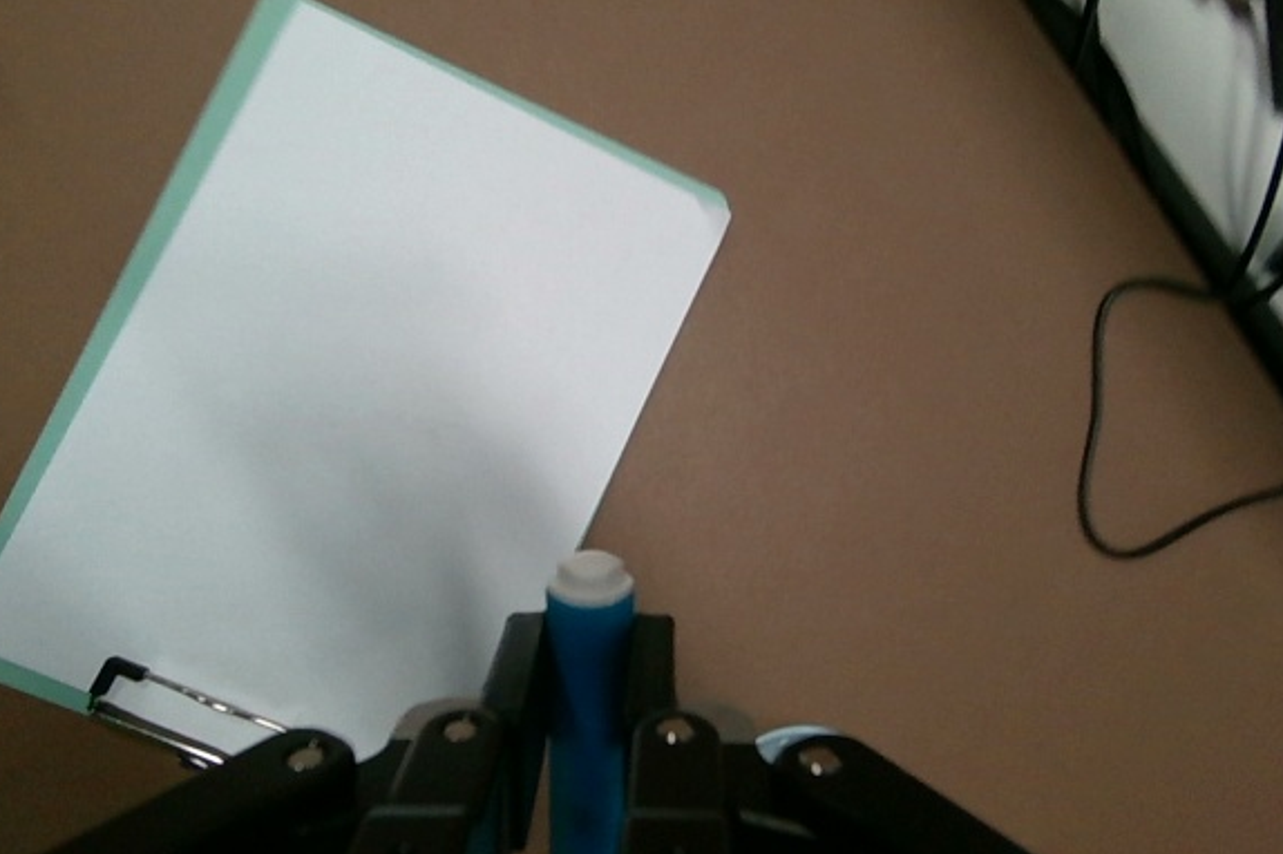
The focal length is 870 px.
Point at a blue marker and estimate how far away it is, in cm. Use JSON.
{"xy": [593, 589], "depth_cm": 14.6}
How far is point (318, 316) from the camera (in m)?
0.361
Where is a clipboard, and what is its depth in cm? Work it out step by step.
Location: (329, 443)
Endpoints: (183, 741), (507, 93)
Size in the image = √((507 - 183)² + (741 - 93)²) = 724 px
Physical size ≈ 29.8 cm
Distance = focal length · physical size / size in the image = 870 · 29.8 / 724 = 35.8 cm
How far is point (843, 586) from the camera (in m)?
0.383
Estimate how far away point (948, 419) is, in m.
0.391
